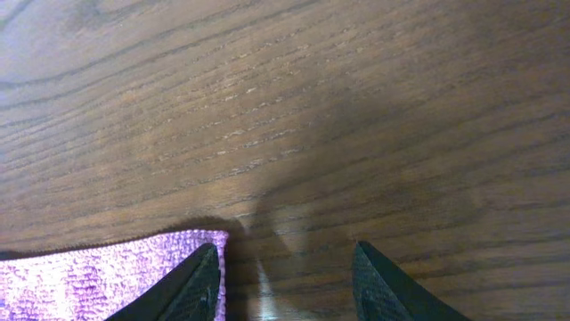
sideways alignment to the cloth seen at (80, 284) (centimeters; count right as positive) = -9.6
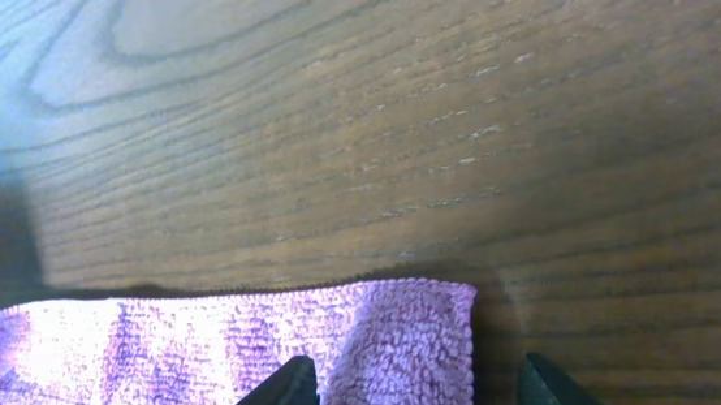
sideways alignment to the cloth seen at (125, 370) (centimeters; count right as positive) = -11.4
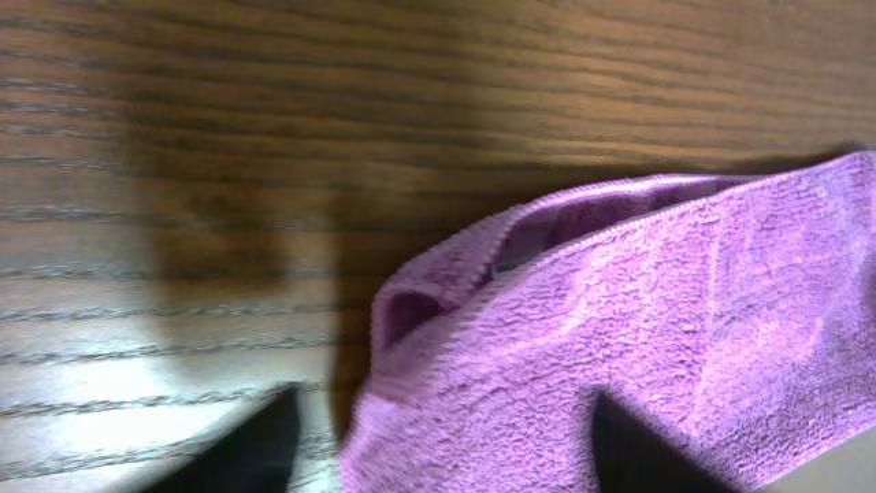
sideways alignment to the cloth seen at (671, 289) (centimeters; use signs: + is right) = +8.8
